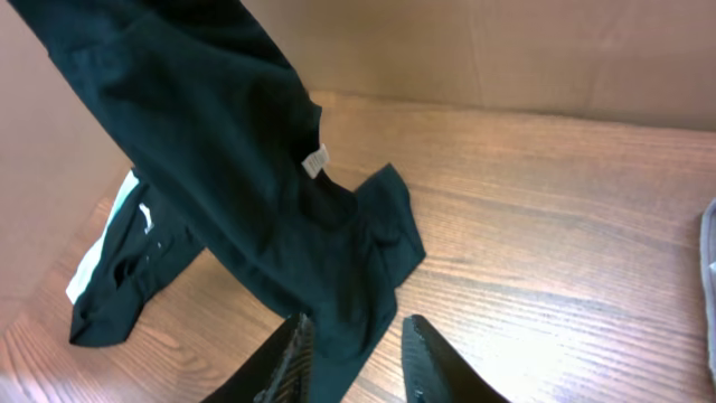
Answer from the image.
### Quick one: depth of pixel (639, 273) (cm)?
41.2

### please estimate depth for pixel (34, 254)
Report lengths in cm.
78.7

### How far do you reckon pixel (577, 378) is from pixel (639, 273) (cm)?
14.0

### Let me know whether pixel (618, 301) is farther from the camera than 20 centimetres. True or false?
True

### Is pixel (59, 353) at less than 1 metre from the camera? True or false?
True

